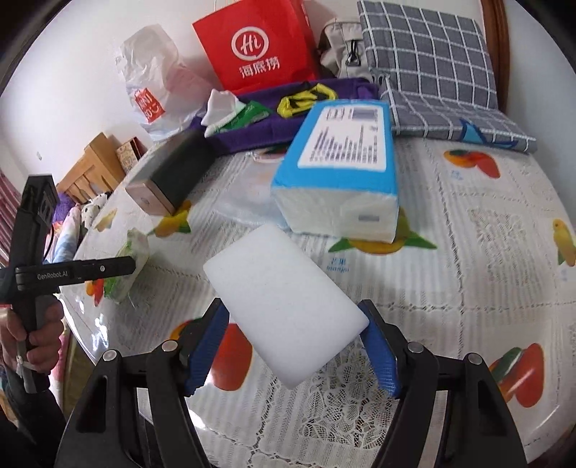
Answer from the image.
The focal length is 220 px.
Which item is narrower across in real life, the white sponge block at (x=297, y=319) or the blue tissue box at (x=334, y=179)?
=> white sponge block
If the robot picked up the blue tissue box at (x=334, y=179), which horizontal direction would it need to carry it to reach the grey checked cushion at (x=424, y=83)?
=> right
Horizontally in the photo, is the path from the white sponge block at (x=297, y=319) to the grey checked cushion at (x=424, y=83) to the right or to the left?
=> right
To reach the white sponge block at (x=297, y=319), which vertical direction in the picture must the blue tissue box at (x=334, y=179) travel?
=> down
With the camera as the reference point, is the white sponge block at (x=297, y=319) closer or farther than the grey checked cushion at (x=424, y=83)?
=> closer
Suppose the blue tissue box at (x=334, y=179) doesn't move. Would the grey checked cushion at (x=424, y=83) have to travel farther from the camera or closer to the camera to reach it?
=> closer
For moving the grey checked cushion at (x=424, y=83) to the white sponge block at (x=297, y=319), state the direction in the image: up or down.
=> down
